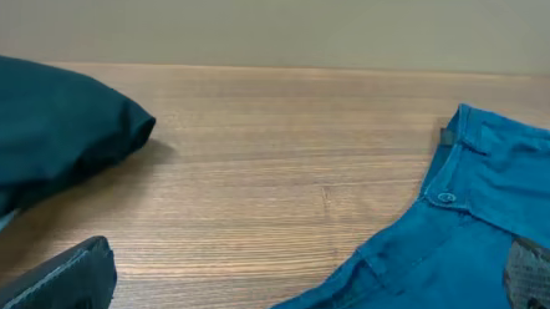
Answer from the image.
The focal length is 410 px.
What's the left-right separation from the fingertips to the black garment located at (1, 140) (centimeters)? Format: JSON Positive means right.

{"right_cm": -23.3}

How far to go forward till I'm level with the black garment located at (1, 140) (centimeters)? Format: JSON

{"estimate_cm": 18.9}

